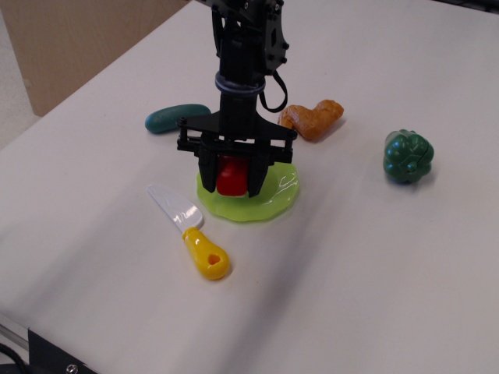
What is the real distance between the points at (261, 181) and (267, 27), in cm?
14.2
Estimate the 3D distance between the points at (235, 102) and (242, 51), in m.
0.04
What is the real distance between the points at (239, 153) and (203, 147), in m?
0.03
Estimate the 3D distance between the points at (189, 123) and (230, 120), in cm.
3.9
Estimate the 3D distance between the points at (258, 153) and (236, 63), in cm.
8.5
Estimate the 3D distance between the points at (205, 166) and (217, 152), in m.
0.02
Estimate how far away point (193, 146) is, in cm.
41.3
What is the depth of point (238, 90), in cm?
35.9
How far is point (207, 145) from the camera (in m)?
0.40
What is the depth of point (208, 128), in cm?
39.7
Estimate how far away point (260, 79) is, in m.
0.37
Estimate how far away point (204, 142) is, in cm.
40.5
